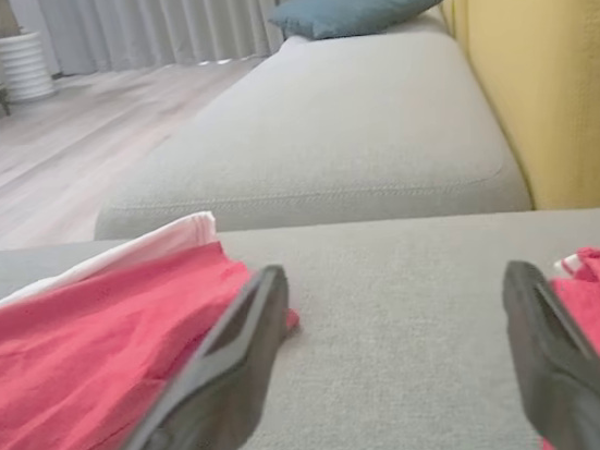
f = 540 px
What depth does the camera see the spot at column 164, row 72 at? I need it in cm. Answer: approximately 378.1 centimeters
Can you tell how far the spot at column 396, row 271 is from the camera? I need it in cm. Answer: approximately 36.6 centimeters
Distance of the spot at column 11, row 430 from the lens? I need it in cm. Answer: approximately 26.2 centimeters
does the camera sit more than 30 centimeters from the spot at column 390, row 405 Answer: no
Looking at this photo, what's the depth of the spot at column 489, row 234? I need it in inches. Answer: approximately 15.8 inches
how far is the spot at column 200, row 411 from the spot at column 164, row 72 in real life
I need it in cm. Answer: approximately 394.3 centimeters
